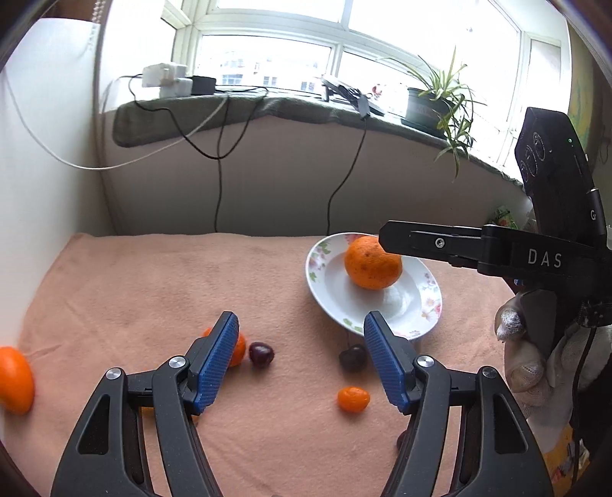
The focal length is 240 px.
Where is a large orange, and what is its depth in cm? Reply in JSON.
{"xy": [373, 268], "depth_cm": 25.2}
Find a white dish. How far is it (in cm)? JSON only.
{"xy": [411, 304], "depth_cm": 27.2}
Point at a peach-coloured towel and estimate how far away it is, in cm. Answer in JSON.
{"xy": [128, 302], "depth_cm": 21.1}
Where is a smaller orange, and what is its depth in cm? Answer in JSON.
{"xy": [354, 399], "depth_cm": 16.5}
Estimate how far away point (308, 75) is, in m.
0.939
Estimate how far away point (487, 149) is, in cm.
135.6
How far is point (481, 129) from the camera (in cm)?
123.1
